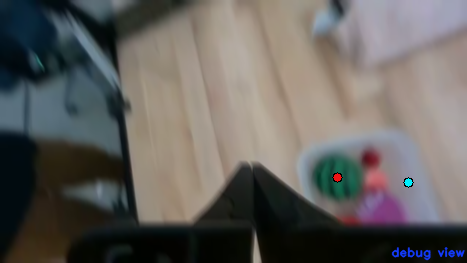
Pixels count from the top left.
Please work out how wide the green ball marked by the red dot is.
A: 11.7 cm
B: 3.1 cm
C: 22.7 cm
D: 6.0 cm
D
